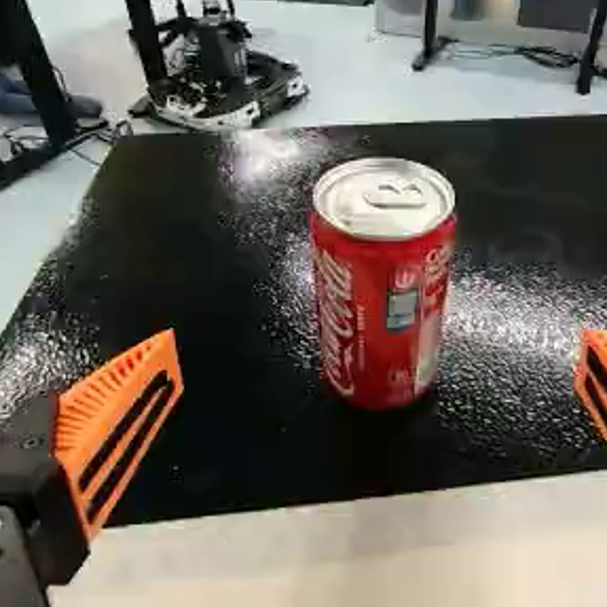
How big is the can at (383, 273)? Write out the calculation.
Real span: about 11.2 cm
Edge pixels: (383, 159), (383, 407)
Span in pixels = 407 - 159 = 248 px
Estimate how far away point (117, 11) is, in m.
3.698
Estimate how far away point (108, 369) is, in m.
0.150
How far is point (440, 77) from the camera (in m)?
2.775
